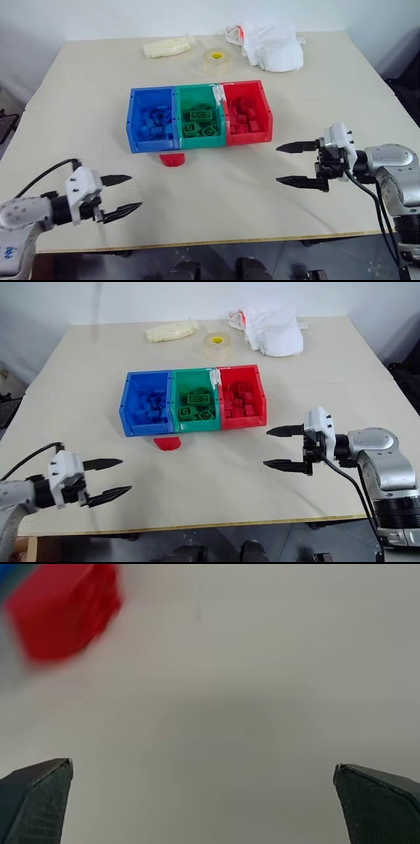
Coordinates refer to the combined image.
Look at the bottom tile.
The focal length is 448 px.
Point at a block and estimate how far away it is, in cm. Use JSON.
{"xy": [66, 600], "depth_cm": 17.4}
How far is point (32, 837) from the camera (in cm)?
7.4
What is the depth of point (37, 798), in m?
0.077
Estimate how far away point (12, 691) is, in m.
0.183
